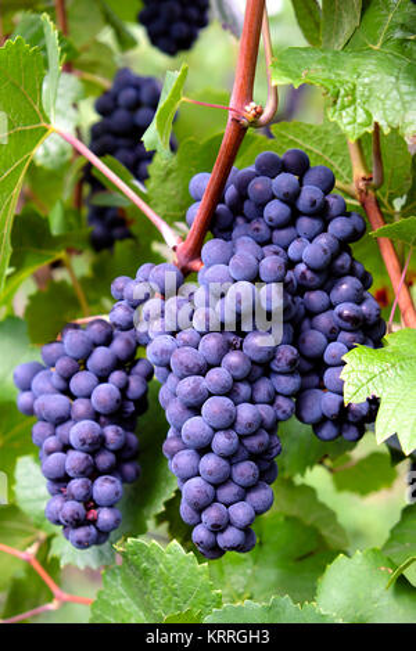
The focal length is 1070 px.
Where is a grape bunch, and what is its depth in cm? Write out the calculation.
Location: (212, 394)
Edge pixels: (174, 266), (246, 549)
Apparent size = √((246 − 174)² + (549 − 266)²) = 292 px
Actual size ≈ 13.1 cm
Depth = focal length × actual size / apparent size = 1070 × 13.1 / 292 = 48.0 cm
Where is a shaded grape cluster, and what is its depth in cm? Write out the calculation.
Location: (305, 274)
Edge pixels: (261, 155), (361, 435)
Apparent size = √((361 − 261)² + (435 − 155)²) = 297 px
Actual size ≈ 14.0 cm
Depth = focal length × actual size / apparent size = 1070 × 14.0 / 297 = 50.4 cm
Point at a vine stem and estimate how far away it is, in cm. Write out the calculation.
Location: (122, 189)
Edge pixels: (52, 128), (178, 241)
Apparent size = √((178 − 52)² + (241 − 128)²) = 169 px
Actual size ≈ 8.5 cm
Depth = focal length × actual size / apparent size = 1070 × 8.5 / 169 = 53.8 cm
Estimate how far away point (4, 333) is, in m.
0.68
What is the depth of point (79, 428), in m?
0.53
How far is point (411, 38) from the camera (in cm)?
50.6
